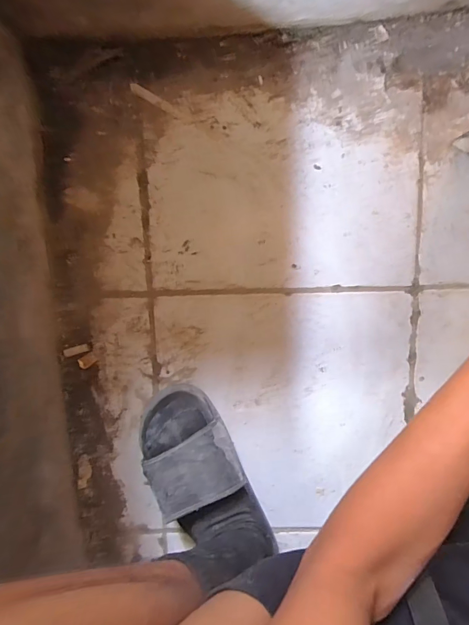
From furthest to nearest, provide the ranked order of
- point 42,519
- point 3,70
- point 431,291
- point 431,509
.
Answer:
point 431,291 > point 42,519 > point 3,70 > point 431,509

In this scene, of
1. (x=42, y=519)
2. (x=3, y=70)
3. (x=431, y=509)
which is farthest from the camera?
(x=42, y=519)

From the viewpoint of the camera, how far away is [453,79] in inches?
15.28

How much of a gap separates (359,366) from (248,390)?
13.2 cm

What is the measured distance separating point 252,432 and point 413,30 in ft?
1.540

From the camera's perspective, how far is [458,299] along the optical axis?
16.35 inches

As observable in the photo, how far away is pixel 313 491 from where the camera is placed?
466mm

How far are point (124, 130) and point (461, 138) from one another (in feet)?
1.178

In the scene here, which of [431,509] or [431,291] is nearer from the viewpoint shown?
[431,509]

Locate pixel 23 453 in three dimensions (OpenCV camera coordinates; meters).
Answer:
(-0.204, 0.136, 0.361)

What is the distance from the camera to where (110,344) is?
1.446ft

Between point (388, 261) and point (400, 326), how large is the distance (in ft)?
0.253

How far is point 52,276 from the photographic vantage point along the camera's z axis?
1.366 ft

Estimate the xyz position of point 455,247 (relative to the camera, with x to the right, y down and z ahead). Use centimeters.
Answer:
(24.6, -7.3, 41.7)

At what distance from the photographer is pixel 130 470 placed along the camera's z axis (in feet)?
1.555

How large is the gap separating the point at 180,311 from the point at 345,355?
0.652ft

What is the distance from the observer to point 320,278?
42.7cm

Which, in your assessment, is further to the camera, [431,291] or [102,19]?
[431,291]

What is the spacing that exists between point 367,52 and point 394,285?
0.244 metres

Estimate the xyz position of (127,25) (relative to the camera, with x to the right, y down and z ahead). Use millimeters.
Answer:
(-104, -279, 364)

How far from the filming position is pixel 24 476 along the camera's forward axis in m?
0.358

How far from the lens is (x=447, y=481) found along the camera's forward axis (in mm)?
257
